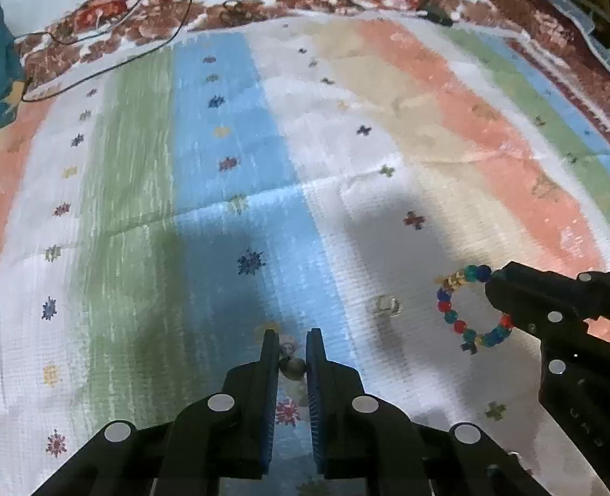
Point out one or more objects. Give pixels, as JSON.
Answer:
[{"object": "small clear glassy trinket", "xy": [386, 305]}]

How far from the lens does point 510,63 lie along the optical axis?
497 mm

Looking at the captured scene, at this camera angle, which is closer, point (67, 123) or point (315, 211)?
point (315, 211)

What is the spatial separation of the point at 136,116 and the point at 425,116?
35.5cm

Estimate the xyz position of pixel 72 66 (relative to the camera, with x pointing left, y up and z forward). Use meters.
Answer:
(0.444, 0.359, 0.457)

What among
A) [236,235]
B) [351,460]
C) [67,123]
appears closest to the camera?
[351,460]

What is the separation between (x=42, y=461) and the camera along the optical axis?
0.155 meters

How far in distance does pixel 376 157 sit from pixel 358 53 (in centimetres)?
24.5

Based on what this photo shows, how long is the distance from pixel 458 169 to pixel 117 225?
341 millimetres

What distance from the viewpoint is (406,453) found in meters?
0.059

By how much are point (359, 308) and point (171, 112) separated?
318mm

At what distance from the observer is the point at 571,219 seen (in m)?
0.294

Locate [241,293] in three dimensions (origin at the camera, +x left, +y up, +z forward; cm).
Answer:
(4.8, -3.4, 24.7)

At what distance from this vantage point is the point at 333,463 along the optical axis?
0.212 feet

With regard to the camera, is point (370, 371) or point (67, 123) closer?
point (370, 371)

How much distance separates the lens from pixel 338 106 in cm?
36.2

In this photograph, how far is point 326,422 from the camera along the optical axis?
75 millimetres

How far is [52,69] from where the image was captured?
1.509 feet
